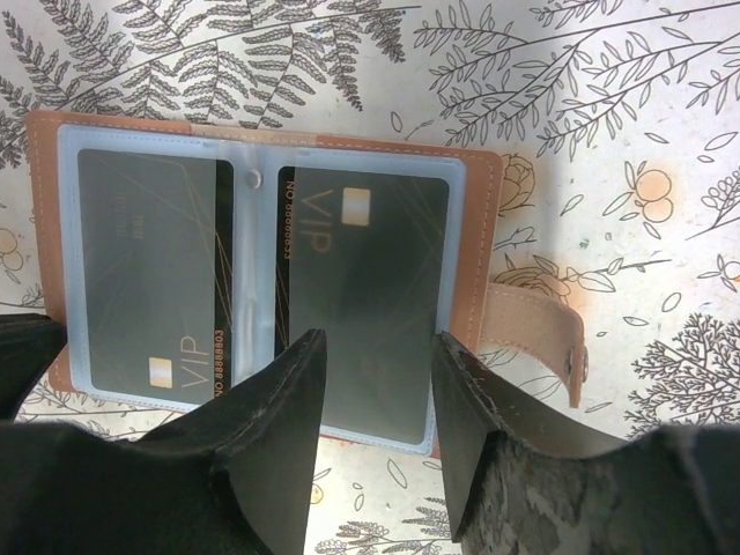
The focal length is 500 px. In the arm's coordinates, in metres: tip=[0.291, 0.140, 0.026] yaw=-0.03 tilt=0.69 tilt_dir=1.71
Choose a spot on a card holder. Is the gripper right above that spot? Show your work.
Card holder: pixel (261, 161)
Going straight down, the gripper lands at: (382, 334)
Offset right in the image ≈ -0.037 m
Offset up in the image ≈ 0.055 m
Image right, in the arm's axes = (cos(yaw), sin(yaw)) = (cos(-0.03), sin(-0.03)) = (1.000, -0.030)
Image up, in the arm's axes = (-sin(yaw), cos(yaw)) = (0.030, 1.000)
Move = offset right · image right + offset up · image up = -0.037 · (1.000, -0.030) + 0.055 · (0.030, 1.000) = (-0.035, 0.056) m
Goal = tip + move = (0.291, 0.140) + (-0.035, 0.056) = (0.256, 0.196) m
Length of the move = √((-0.035)² + 0.056²) = 0.066 m
Lined up (within 0.02 m)? 0.066 ≥ 0.02, so no
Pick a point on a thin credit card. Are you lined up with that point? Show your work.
Thin credit card: pixel (360, 220)
Going straight down, the gripper lands at: (382, 334)
Offset right in the image ≈ -0.006 m
Offset up in the image ≈ 0.037 m
Image right, in the arm's axes = (cos(yaw), sin(yaw)) = (cos(-0.03), sin(-0.03)) = (1.000, -0.030)
Image up, in the arm's axes = (-sin(yaw), cos(yaw)) = (0.030, 1.000)
Move = offset right · image right + offset up · image up = -0.006 · (1.000, -0.030) + 0.037 · (0.030, 1.000) = (-0.005, 0.037) m
Goal = tip + move = (0.291, 0.140) + (-0.005, 0.037) = (0.286, 0.177) m
Length of the move = √((-0.005)² + 0.037²) = 0.037 m
Lined up (within 0.02 m)? 0.037 ≥ 0.02, so no
